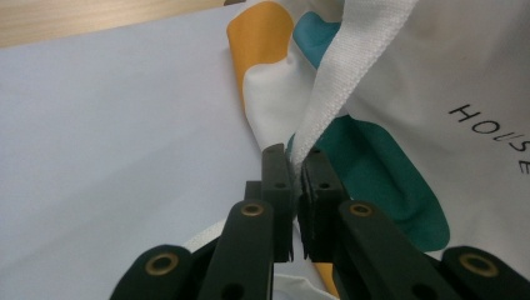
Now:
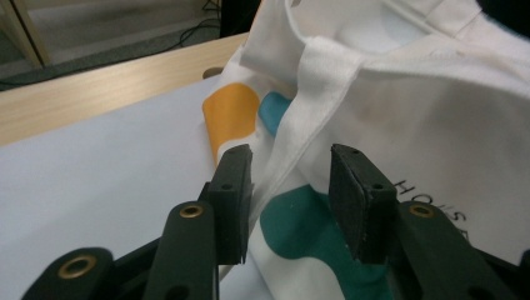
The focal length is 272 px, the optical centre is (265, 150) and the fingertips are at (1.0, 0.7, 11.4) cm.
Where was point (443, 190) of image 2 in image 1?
[515, 115]
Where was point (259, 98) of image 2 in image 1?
[294, 18]
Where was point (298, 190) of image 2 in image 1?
[333, 122]
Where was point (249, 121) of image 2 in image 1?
[281, 45]
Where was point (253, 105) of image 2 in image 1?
[286, 27]
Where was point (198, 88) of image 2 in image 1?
[220, 13]
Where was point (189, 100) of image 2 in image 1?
[211, 24]
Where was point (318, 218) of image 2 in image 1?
[350, 153]
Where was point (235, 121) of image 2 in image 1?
[265, 45]
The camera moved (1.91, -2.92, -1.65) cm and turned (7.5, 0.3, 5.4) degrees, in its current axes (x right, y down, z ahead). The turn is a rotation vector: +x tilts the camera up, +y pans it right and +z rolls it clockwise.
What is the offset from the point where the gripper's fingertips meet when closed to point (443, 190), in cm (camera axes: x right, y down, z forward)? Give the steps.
Same point in image 1: (515, 115)
Lens distortion: small
Corrected for the turn = (515, 115) rotated by (-7.5, -0.3, -5.4) degrees = (506, 128)
Shift in x = 506 - 443 = 63 px
Pixels from centre = 506 - 265 = 241 px
Depth = (focal length * move right - pixels from centre * move ahead) / shift = (272 * 1.91 - 241 * (-1.65)) / 63 = (519.52 - (-397.65)) / 63 = 917.17 / 63 = 14.6 cm
Right of the camera = (x - centre x) * depth / focal length = (443 - 265) * 14.6 / 272 = 9.6 cm
Down from the camera = (y - centre y) * depth / focal length = (190 - 150) * 14.6 / 272 = 2.1 cm
Offset = (right, down, depth) - fingertips = (9.6, 2.1, 14.6) - (1.0, 0.7, 11.4) = (8.6, 1.4, 3.2) cm
Between the fingers? no
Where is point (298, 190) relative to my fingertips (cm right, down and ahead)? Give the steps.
Same point in image 1: (333, 122)
Lens distortion: small
Corrected for the turn = (333, 122) rotated by (-7.5, -0.3, -5.4) degrees = (330, 152)
Shift in y = 152 - 190 = -38 px
Pixels from centre = 152 - 150 = 2 px
Depth = (focal length * move down - pixels from centre * move ahead) / shift = (272 * (-2.92) - 2 * (-1.65)) / (-38) = (-794.24 - (-3.3)) / (-38) = -790.94 / (-38) = 20.8 cm
Right of the camera = (x - centre x) * depth / focal length = (298 - 265) * 20.8 / 272 = 2.5 cm
Down from the camera = (y - centre y) * depth / focal length = (190 - 150) * 20.8 / 272 = 3.1 cm
Offset = (right, down, depth) - fingertips = (2.5, 3.1, 20.8) - (1.0, 0.7, 11.4) = (1.5, 2.4, 9.4) cm
Between the fingers? no
